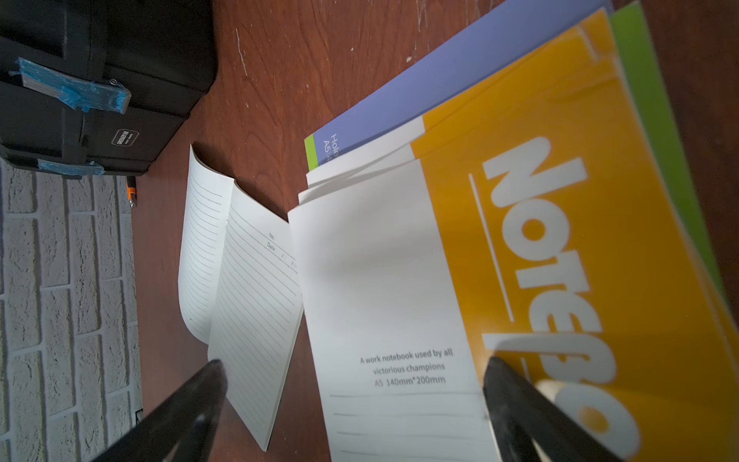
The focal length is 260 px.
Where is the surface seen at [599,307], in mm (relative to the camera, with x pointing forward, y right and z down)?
(82, 77, 24)

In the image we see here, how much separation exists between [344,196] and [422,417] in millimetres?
109

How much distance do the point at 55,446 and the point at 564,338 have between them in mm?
942

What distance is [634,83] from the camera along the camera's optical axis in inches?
2.98

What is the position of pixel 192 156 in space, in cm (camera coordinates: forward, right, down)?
(30.7, -19.5, -7.7)

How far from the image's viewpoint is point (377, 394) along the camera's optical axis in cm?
13.6

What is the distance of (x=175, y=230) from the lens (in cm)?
39.4

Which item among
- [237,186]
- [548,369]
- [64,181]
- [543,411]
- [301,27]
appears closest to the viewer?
[543,411]

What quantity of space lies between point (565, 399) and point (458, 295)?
0.04 m

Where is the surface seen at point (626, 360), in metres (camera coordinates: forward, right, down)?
(0.079, 0.082, 0.038)

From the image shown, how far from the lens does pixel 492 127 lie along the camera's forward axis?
0.10 meters

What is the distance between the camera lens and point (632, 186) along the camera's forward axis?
0.08 metres

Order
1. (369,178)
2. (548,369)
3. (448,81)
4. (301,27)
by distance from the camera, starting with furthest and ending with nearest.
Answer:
(301,27)
(369,178)
(448,81)
(548,369)

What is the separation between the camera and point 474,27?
10.7cm

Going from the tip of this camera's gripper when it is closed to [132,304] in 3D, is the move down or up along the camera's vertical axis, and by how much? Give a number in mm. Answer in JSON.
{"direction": "down", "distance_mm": 138}

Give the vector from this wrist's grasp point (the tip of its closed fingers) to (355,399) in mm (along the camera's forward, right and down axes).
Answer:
(49, -1, 40)

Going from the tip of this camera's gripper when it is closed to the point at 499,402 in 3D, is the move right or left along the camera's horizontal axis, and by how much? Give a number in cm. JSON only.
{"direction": "right", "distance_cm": 4.8}

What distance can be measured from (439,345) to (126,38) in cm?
32.4

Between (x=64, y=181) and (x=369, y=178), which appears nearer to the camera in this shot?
(x=369, y=178)

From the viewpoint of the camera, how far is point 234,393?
0.893ft

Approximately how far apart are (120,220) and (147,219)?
0.820ft

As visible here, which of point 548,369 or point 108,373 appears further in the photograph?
point 108,373

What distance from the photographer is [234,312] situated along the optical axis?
0.866 feet

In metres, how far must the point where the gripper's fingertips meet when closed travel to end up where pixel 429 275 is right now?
0.05

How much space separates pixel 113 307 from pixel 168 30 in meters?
0.69

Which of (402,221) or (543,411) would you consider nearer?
(543,411)

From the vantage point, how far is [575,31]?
0.08 m
